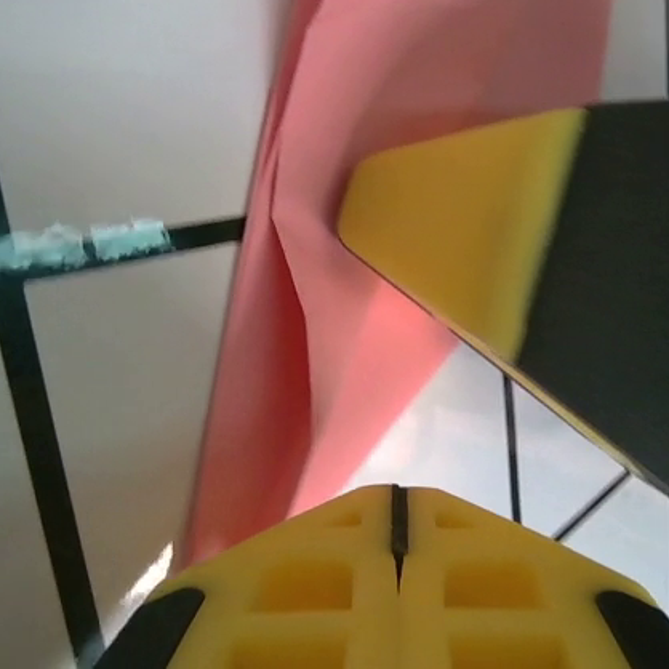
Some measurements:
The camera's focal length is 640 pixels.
(1) I need the offset from my fingertips to the paper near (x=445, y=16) along my own left/right, up/down and forward/back axes.
(a) 9 mm right, 65 mm down, 70 mm forward
(b) 9 mm right, 65 mm up, 70 mm forward
Solution: (b) 9 mm right, 65 mm up, 70 mm forward
